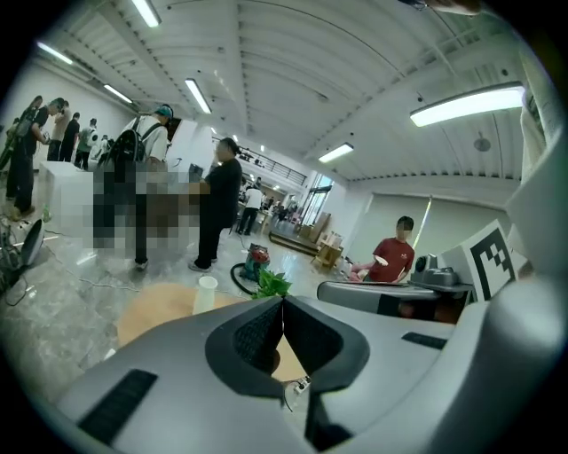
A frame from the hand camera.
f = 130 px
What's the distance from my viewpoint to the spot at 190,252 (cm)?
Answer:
174.0
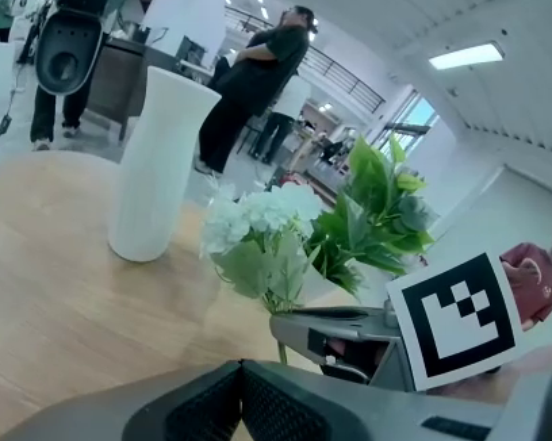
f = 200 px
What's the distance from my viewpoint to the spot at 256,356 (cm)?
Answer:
25.1
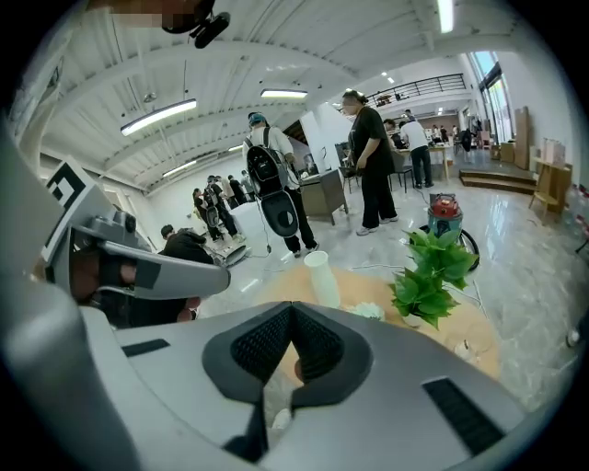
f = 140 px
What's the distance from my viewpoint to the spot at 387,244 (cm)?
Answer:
132.1
